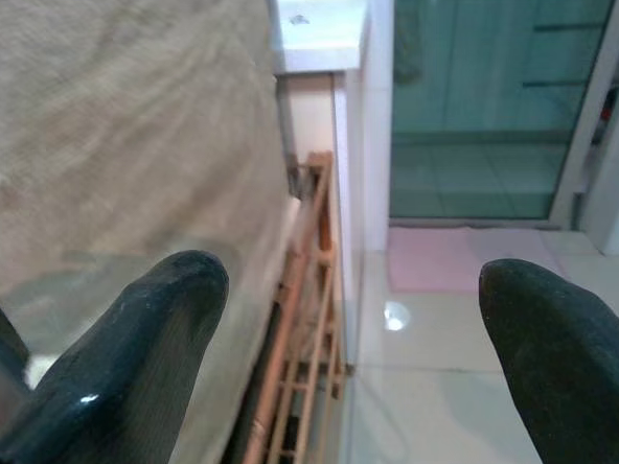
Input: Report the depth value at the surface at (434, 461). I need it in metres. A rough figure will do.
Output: 0.87 m
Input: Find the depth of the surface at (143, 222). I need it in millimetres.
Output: 171 mm
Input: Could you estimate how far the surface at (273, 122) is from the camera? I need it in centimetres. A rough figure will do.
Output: 36 cm
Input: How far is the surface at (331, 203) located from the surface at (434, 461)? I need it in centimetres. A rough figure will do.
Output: 59 cm
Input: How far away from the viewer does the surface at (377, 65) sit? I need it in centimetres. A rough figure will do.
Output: 107 cm
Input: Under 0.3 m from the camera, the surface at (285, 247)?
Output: Nope
